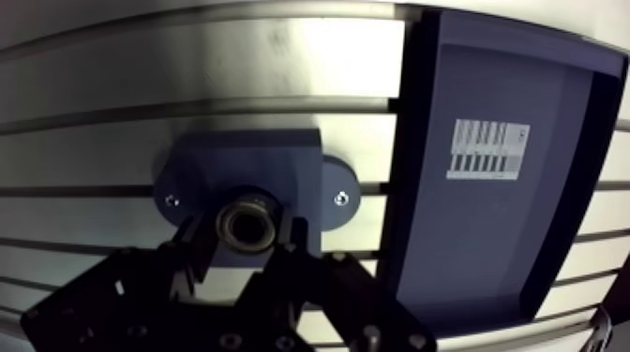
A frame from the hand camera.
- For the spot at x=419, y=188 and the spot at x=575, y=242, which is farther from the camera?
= spot at x=575, y=242
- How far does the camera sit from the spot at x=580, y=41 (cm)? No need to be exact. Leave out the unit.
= 13
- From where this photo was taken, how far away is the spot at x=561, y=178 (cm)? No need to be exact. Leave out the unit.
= 20
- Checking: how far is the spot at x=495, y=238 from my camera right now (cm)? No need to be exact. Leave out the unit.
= 22
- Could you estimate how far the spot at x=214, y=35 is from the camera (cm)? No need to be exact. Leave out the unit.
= 16
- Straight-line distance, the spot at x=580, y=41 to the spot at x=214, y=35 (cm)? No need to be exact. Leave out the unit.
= 19
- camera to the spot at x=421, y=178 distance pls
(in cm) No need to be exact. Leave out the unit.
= 17
